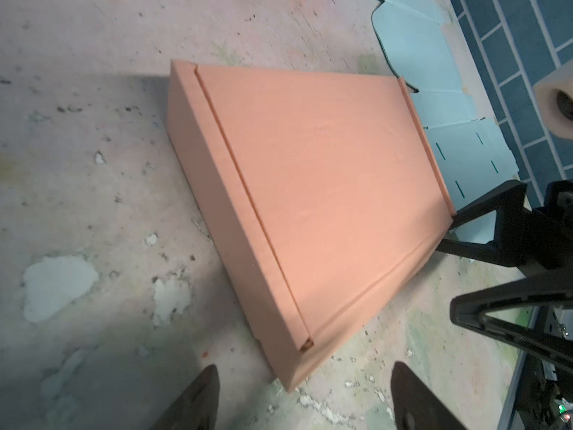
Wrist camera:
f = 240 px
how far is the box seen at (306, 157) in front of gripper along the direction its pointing The axial distance from the jaws to the box seen at (306, 157) is 5.3cm.
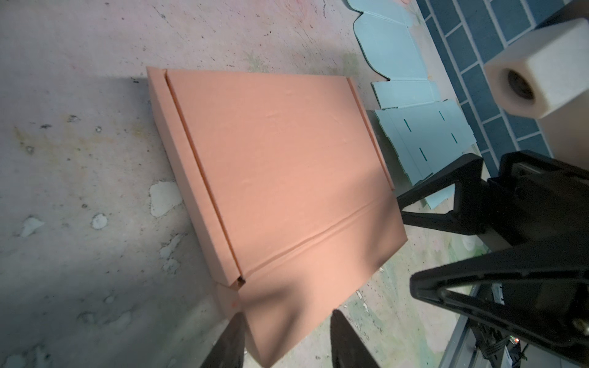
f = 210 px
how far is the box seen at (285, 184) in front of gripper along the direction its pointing The axial distance from the jaws to the box seen at (285, 184) is 4.8cm.
